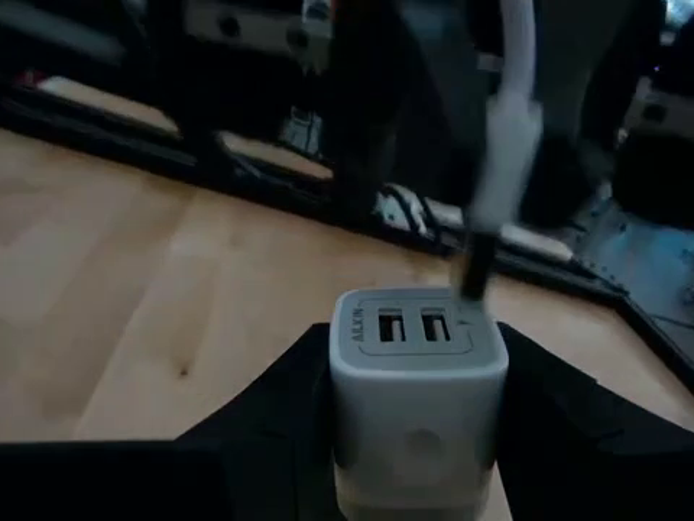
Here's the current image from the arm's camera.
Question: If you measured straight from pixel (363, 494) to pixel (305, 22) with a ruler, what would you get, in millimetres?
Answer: approx 134 millimetres

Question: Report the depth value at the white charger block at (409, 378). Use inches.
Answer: 3 inches.

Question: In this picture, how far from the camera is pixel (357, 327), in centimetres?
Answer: Approximately 9 centimetres.

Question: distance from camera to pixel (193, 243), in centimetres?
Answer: Roughly 37 centimetres.

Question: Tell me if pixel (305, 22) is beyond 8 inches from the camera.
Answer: no

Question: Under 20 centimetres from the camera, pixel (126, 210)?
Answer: no

